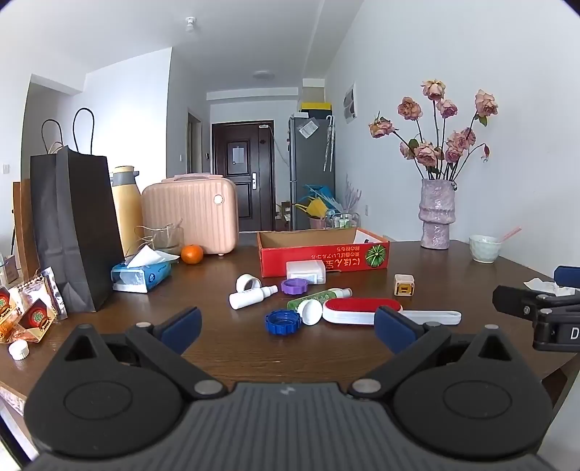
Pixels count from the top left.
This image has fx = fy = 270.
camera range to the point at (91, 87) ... 2.39m
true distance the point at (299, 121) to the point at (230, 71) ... 1.48m
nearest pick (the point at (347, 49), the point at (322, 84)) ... the point at (347, 49)
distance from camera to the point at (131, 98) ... 2.49m
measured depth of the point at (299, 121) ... 3.15m
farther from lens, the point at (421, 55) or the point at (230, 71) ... the point at (230, 71)
